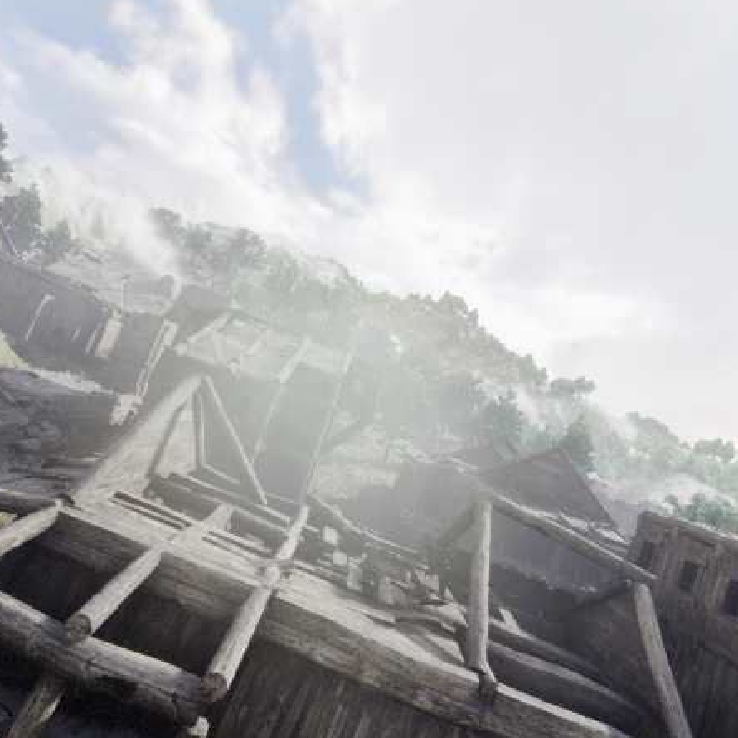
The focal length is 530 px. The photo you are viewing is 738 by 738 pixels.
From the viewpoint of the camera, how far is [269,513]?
17.2m

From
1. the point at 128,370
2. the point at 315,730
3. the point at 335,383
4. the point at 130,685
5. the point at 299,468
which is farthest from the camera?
the point at 128,370

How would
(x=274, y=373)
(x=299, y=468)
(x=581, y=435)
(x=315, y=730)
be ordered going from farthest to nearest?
(x=581, y=435)
(x=299, y=468)
(x=274, y=373)
(x=315, y=730)

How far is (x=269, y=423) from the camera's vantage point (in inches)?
1034

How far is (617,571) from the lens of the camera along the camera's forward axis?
1517 cm

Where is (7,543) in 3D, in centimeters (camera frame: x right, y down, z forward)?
(-619, 296, 961)

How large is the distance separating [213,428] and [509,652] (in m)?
15.9

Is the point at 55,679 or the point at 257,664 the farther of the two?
the point at 257,664

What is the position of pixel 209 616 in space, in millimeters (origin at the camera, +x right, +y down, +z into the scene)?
(-3016, 4695, 10660)

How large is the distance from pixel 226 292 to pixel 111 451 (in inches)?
2132

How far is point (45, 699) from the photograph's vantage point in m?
8.50

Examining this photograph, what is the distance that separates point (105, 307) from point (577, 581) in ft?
137

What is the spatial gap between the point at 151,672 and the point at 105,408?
27317 mm

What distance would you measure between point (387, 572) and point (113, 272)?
152 ft

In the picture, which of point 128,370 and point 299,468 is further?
point 128,370

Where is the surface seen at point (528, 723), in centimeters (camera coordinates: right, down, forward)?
(308, 676, 1060)

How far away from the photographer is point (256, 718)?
10561 mm

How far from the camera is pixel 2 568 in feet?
35.4

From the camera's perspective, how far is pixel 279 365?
26.0 m

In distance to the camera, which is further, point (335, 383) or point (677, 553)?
point (335, 383)

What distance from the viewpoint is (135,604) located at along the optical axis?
1073 cm

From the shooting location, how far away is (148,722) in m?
10.5

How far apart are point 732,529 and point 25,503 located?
33.2 metres
